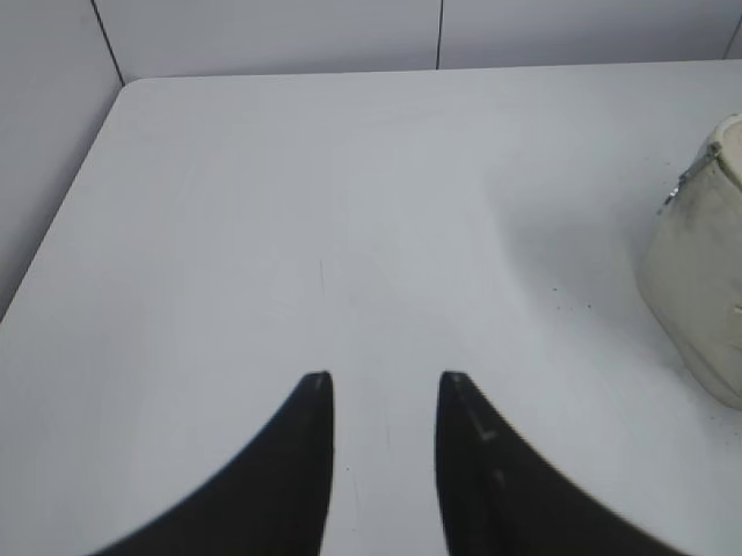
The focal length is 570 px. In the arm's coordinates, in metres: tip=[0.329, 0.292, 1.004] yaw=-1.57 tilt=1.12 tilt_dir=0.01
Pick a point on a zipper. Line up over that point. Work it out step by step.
Zipper: pixel (700, 167)
Spot straight below the gripper: below the image
Gap right in the image ≈ 0.202 m
Gap up in the image ≈ 0.236 m
Image right, in the arm's axes = (cos(yaw), sin(yaw)) = (cos(-1.57), sin(-1.57)) = (0.001, -1.000)
Image up, in the arm's axes = (-sin(yaw), cos(yaw)) = (1.000, 0.001)
Move = gap right × image right + gap up × image up = 0.202 × (0.001, -1.000) + 0.236 × (1.000, 0.001) = (0.236, -0.202) m
Goal = tip + move = (0.329, 0.292) + (0.236, -0.202) = (0.565, 0.090) m
Distance to move = √(0.236² + (-0.202)²) = 0.311 m
Lined up to begin with (within 0.02 m)? 0.311 ≥ 0.02, so no
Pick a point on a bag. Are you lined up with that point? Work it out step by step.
Bag: pixel (700, 291)
Spot straight below the gripper: below the image
Gap right in the image ≈ 0.212 m
Gap up in the image ≈ 0.190 m
Image right, in the arm's axes = (cos(yaw), sin(yaw)) = (cos(-1.57), sin(-1.57)) = (0.001, -1.000)
Image up, in the arm's axes = (-sin(yaw), cos(yaw)) = (1.000, 0.001)
Move = gap right × image right + gap up × image up = 0.212 × (0.001, -1.000) + 0.190 × (1.000, 0.001) = (0.190, -0.212) m
Goal = tip + move = (0.329, 0.292) + (0.190, -0.212) = (0.519, 0.080) m
Distance to move = √(0.190² + (-0.212)²) = 0.285 m
Lined up (within 0.02 m)? 0.285 ≥ 0.02, so no
